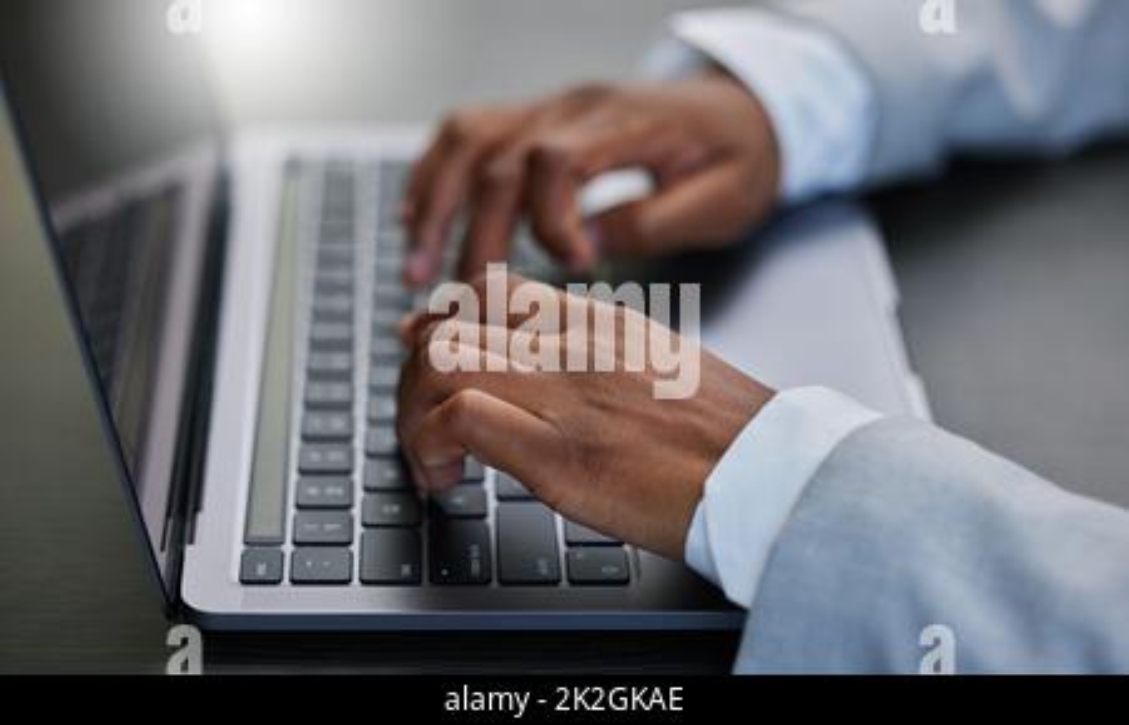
If I'm looking through this camera, how far away is the keyboard key @ (525, 545) (centimetres)? Say it as you would aloud.

seventy-five centimetres

Which has the larger distance to the camera, the laptop keyboard or the white shirt cuff @ (786, 91)?

the white shirt cuff

More than 43 centimetres between the camera and the laptop hinge? Write 1 for yes and 0 for no.

1

Next: pixel (555, 385) or pixel (400, 267), which is closer to the camera?

pixel (555, 385)

What's the distance to pixel (475, 525) from the camera position (centimetres)? Say it as you would aloud.

seventy-six centimetres

Estimate how far from the lens pixel (164, 367) is. (Unit: centimetres) Say it as you would aloud.

eighty-one centimetres

